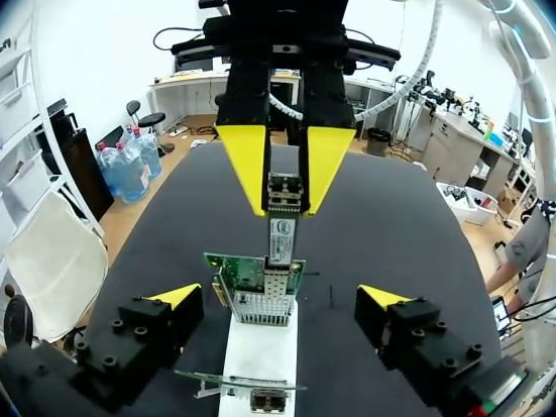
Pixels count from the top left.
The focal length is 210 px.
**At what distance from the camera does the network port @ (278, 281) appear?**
14.0 cm

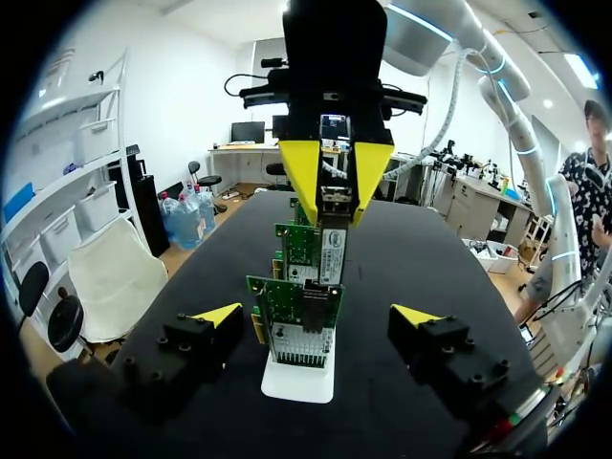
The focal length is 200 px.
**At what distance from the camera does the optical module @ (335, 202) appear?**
8.9 cm

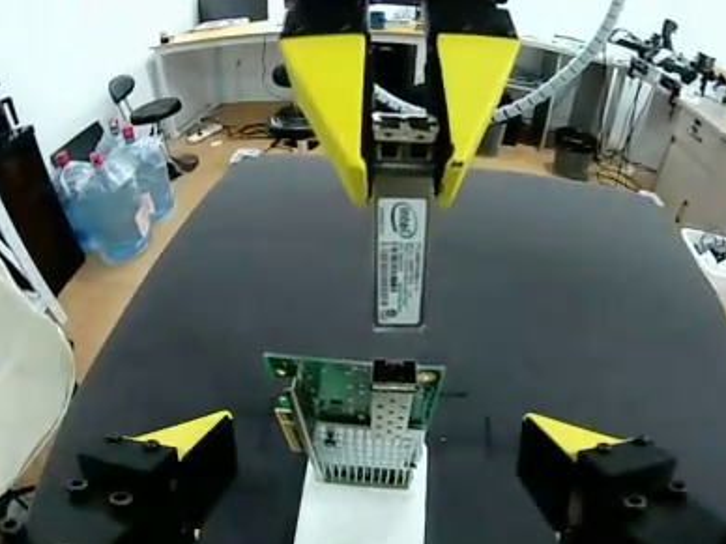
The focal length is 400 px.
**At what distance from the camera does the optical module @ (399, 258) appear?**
11.8 cm

